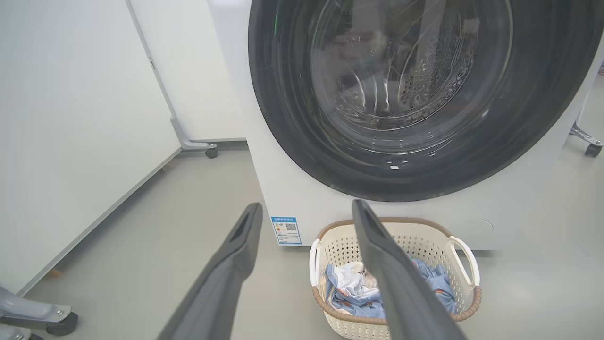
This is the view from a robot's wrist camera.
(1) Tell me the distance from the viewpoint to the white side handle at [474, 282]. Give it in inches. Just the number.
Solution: 15.0
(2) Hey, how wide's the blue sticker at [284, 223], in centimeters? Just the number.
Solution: 6.7
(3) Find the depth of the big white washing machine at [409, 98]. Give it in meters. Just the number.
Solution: 0.435
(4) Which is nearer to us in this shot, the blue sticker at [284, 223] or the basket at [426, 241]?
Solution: basket
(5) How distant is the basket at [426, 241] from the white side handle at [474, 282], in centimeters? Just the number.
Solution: 14.2
